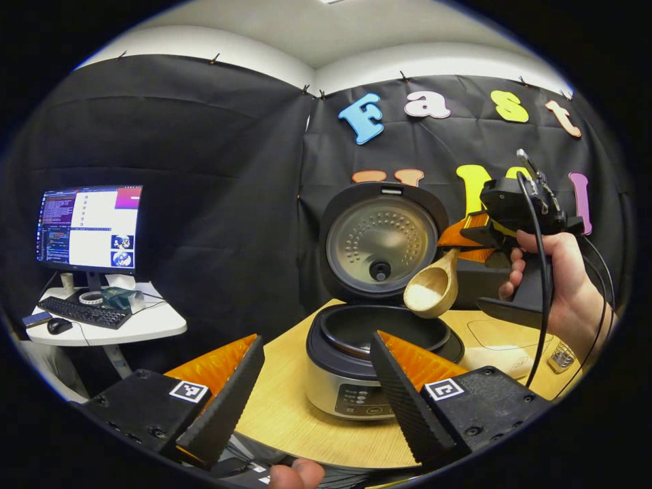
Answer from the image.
Input: Say whether the point at column 155, row 201 sits closer to the lens than the rice cooker near column 363, row 369 does.
A: No
B: Yes
Output: A: No
Input: Tell me how far into the scene the point at column 202, row 275 sits, measured from the camera.
A: 55.0 inches
B: 29.7 inches
Output: B: 29.7 inches
Input: Quick sanity check: the point at column 322, row 367 more than 5 inches out from the camera?
A: No
B: Yes
Output: B: Yes
Input: Give the depth of the point at column 436, row 367 relative to the camera.
A: 7.3 inches
B: 16.1 inches
C: 3.3 inches
Output: C: 3.3 inches
Input: how much farther is the point at column 469, row 152 compared to the point at column 353, row 217
A: 6.7 inches
B: 3.9 inches
C: 2.3 inches
D: 11.6 inches
Output: D: 11.6 inches
Input: Give me the range from the camera to the point at column 357, row 109.
A: 22.9 inches
B: 36.2 inches
Output: B: 36.2 inches
Input: Taking depth into account, what's the distance between the point at column 469, row 152 and the point at column 436, row 367?
A: 34.5 inches
B: 8.9 inches
C: 17.5 inches
D: 68.0 inches
Output: A: 34.5 inches
